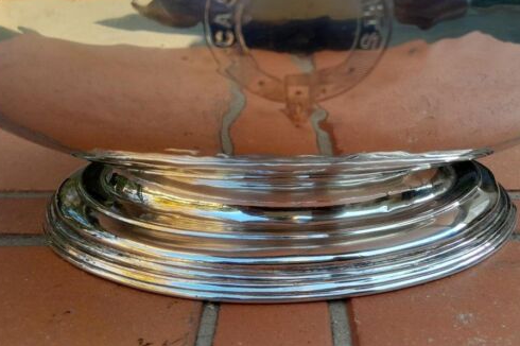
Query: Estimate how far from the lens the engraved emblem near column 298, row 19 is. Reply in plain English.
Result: Relative to the camera, the engraved emblem near column 298, row 19 sits at a depth of 35.9 cm.
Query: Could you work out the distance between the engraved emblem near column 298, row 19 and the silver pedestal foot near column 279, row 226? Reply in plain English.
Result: The Euclidean distance from the engraved emblem near column 298, row 19 to the silver pedestal foot near column 279, row 226 measures 11.1 cm.
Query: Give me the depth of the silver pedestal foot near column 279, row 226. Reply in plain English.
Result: The silver pedestal foot near column 279, row 226 lies at roughly 44.4 cm from the camera.
